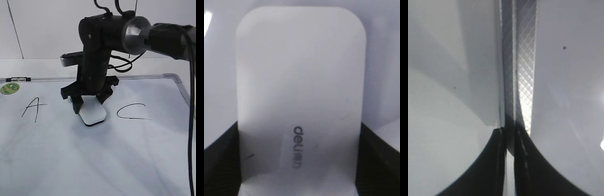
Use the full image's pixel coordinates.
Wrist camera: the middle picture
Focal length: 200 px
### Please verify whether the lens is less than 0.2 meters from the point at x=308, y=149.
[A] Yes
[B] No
A

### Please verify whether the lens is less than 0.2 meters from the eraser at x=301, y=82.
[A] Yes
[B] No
A

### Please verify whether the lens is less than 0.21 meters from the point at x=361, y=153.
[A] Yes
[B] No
A

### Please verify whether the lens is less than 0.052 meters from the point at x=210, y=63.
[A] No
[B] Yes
A

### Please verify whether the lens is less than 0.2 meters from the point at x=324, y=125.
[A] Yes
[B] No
A

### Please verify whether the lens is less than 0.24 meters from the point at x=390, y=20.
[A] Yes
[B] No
A

